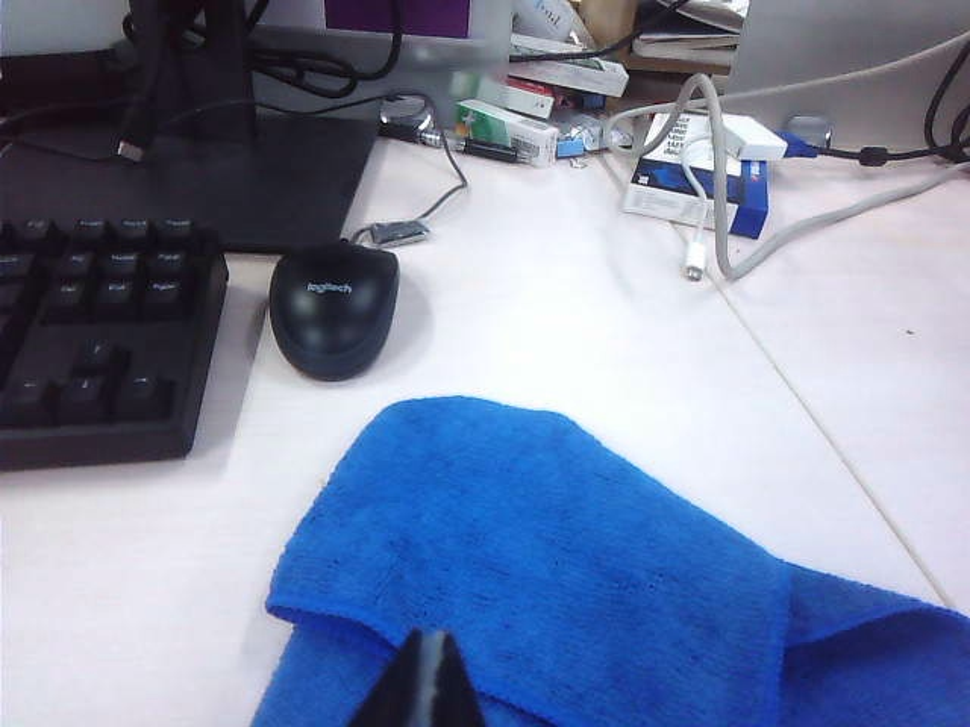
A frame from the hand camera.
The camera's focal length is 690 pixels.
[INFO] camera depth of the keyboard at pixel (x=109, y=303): 29.6 centimeters
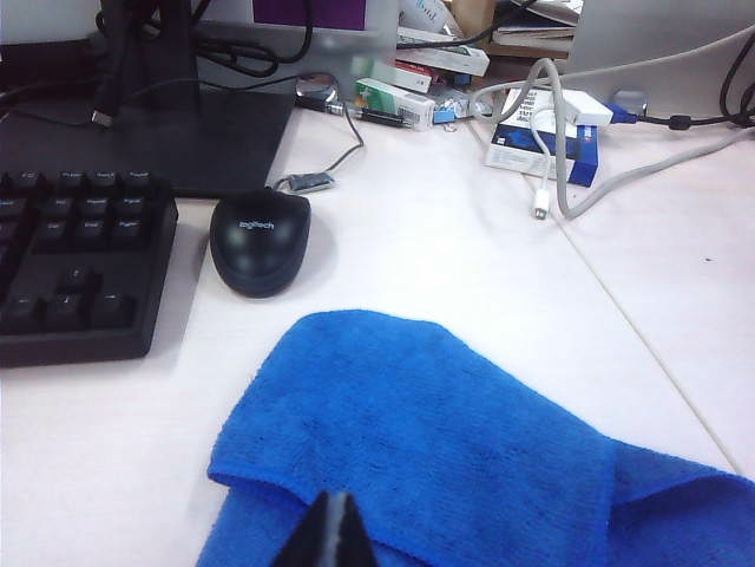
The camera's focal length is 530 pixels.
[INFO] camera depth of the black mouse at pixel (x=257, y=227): 32.4 centimeters
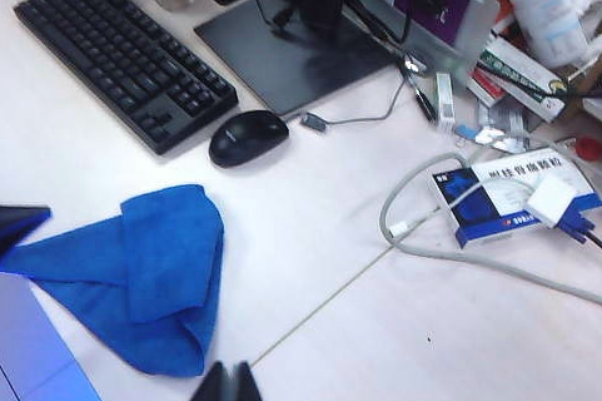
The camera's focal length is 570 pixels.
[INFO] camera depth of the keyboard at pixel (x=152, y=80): 77.2 centimeters
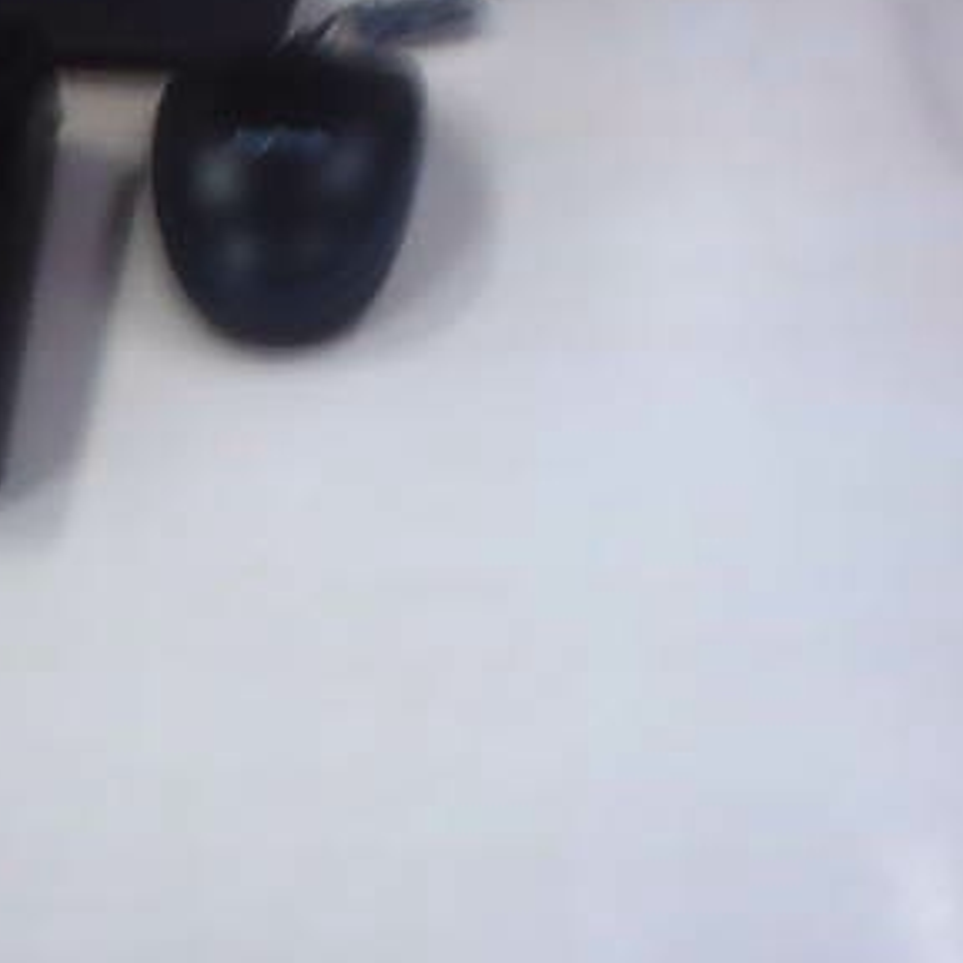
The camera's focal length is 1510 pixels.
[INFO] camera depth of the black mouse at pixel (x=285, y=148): 32.2 centimeters
